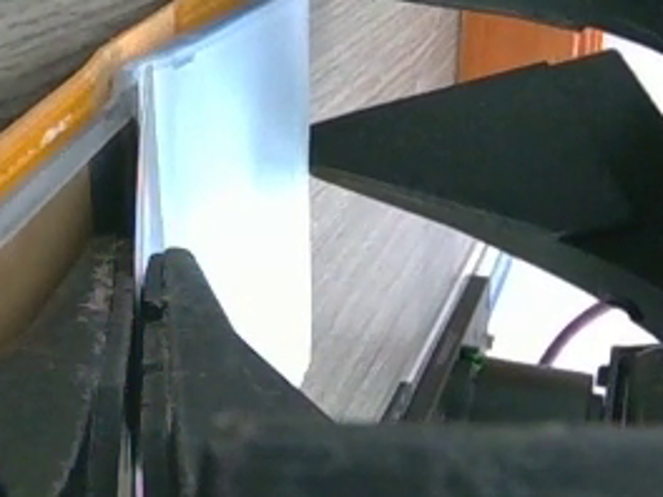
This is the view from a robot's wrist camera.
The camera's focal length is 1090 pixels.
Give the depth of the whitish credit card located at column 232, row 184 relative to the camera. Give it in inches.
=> The depth is 7.9 inches.
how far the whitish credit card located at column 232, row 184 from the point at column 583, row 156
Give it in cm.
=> Around 7.9 centimeters, point to point.
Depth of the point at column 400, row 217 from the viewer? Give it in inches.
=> 16.3 inches from the camera.
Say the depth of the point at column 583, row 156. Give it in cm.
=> The camera is 23.7 centimeters from the point at column 583, row 156.
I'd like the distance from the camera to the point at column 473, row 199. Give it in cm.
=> Its depth is about 23.6 centimeters.
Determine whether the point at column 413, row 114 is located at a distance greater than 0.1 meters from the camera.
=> Yes.
